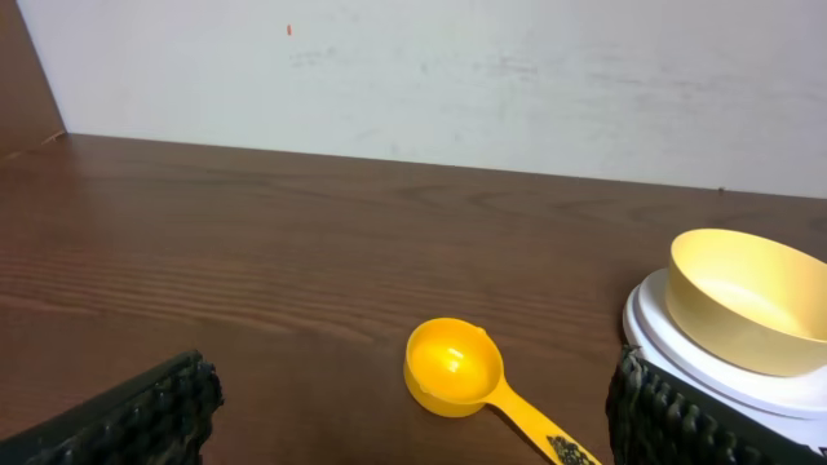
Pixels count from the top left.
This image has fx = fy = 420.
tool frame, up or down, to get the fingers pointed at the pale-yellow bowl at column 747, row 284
down
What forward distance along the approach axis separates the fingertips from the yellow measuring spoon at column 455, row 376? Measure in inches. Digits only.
5.7
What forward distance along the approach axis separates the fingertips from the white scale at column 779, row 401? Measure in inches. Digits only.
4.6
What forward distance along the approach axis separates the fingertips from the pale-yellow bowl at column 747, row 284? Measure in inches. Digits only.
7.9
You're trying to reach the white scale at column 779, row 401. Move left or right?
right
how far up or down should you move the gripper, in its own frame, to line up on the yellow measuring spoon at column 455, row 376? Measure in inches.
down 5.6
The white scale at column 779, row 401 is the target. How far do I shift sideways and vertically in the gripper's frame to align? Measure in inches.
right 8.9, then down 5.3
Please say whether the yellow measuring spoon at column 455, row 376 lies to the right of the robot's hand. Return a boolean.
True
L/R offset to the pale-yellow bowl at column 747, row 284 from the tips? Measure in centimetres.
right 25.5
